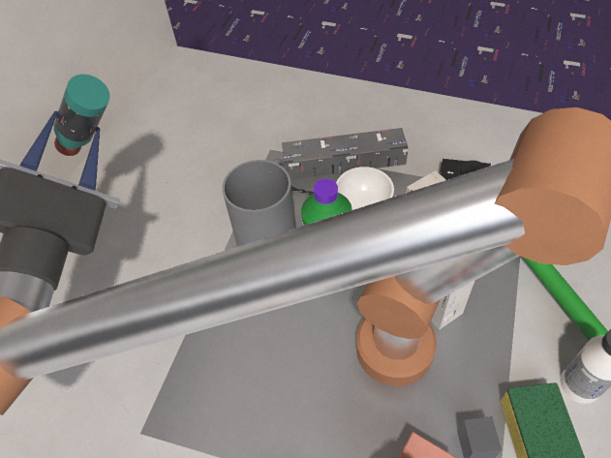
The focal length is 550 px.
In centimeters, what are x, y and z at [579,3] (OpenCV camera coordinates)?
(113.4, -93.3, 229.8)

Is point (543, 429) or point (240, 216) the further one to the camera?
point (240, 216)

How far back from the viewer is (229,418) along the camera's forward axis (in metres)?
0.65

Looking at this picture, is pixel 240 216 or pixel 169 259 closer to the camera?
pixel 240 216

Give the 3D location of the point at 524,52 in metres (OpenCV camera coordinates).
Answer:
(0.838, -0.675, 2.126)

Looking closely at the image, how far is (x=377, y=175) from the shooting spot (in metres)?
0.84

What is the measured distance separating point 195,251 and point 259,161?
0.17 meters

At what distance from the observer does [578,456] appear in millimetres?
568

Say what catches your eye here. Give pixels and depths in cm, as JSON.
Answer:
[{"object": "bottle", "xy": [598, 365], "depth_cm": 57.5}, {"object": "bowl", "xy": [365, 186], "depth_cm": 84.9}, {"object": "sponge", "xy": [541, 430], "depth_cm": 58.6}]

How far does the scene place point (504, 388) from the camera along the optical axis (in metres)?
0.66

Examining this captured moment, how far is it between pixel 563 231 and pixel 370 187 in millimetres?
503

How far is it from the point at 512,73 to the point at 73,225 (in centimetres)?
188.5

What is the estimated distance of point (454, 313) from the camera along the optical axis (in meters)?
0.69

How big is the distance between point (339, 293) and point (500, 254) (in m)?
0.35

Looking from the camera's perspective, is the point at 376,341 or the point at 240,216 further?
the point at 240,216

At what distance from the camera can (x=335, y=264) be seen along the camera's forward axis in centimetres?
39.4

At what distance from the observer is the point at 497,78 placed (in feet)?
6.71

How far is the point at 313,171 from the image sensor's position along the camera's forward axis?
2.848 ft
